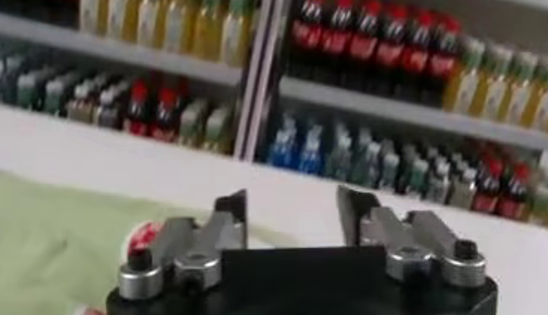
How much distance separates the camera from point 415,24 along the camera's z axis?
1.225 m

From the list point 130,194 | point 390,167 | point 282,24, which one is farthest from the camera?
point 390,167

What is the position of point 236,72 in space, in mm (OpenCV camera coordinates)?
(-92, -216, 1251)

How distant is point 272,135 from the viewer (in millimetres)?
1299

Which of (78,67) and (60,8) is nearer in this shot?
(60,8)

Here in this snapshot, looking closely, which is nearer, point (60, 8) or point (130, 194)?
point (130, 194)

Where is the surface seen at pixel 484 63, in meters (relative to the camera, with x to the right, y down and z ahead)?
(0.543, -0.242, 1.230)

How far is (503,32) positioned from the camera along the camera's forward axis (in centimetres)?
150.3

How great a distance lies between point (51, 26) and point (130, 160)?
975 millimetres

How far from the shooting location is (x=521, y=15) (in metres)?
1.480

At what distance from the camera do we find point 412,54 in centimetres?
122.7

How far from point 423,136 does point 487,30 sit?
1.297ft

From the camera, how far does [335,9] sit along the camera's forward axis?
1.226m

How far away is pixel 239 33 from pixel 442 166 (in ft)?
2.094

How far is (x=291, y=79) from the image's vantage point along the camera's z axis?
1219 millimetres

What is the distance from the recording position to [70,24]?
4.150ft

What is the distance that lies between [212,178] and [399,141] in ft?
3.708

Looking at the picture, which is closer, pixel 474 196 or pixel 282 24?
pixel 282 24

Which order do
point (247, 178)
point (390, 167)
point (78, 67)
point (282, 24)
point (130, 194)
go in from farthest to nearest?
point (78, 67) > point (390, 167) > point (282, 24) > point (247, 178) > point (130, 194)

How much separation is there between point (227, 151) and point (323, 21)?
0.422 meters

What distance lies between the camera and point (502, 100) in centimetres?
124.2

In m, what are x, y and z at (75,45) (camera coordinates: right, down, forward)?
(-0.495, -0.281, 1.254)

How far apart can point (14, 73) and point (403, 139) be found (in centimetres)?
110.5
